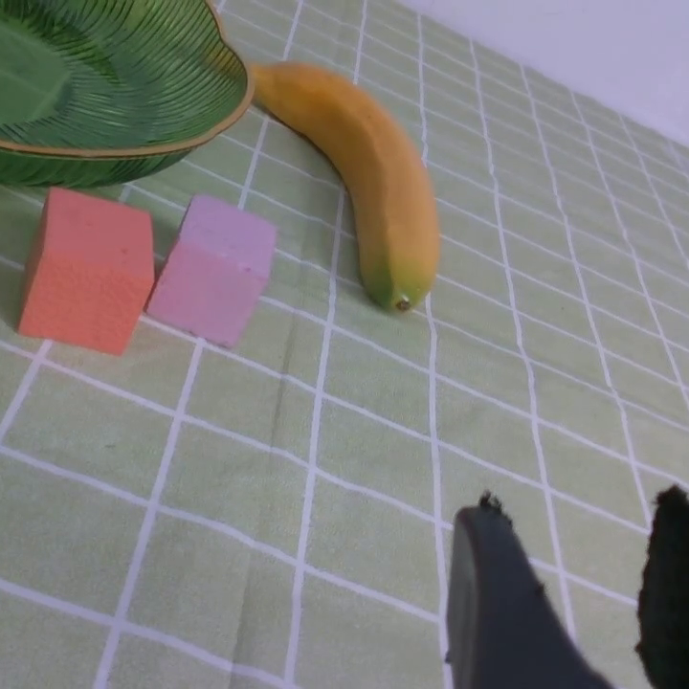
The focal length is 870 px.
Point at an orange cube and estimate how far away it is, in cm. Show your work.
Location: (92, 252)
Endpoints: (74, 344), (105, 199)
Span in pixels = √((105 − 74)² + (344 − 199)²) = 148 px
Actual span ≈ 4.9 cm
Distance from the camera = focal length × actual span ÷ span in pixels = 870 × 4.9 ÷ 148 = 28.8 cm
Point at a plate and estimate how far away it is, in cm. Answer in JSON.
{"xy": [79, 89], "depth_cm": 40.4}
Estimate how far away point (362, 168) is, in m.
0.416
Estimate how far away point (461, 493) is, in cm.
30.7
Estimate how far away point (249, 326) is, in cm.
32.8
